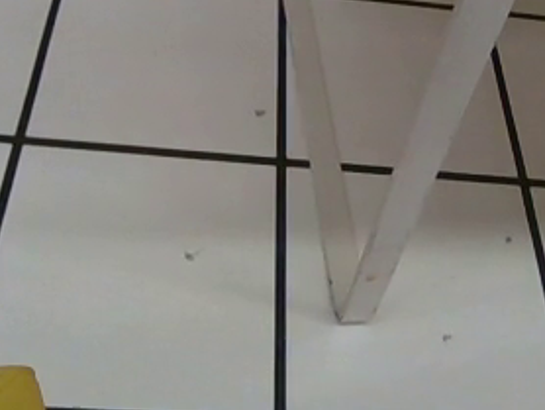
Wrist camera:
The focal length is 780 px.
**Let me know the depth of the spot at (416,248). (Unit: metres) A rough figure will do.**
0.29

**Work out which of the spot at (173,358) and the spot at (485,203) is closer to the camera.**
spot at (173,358)

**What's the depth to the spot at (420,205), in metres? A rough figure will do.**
0.21

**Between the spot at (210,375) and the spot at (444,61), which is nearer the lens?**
spot at (444,61)

